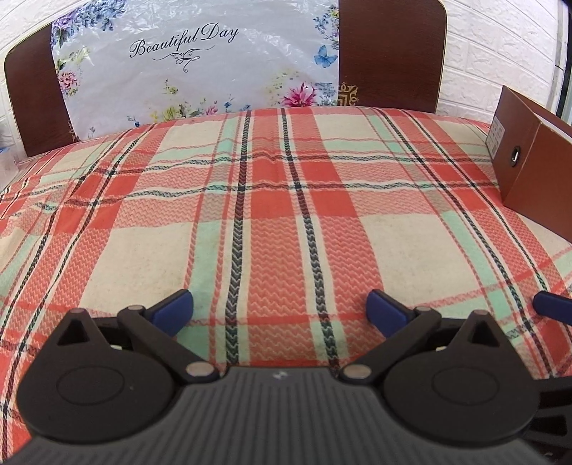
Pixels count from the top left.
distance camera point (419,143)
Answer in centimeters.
28.6 centimeters

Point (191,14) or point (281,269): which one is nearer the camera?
point (281,269)

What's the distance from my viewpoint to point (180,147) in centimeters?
27.5 centimeters

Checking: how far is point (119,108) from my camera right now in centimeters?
34.3 centimeters

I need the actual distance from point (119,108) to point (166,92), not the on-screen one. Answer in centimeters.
8.7 centimeters

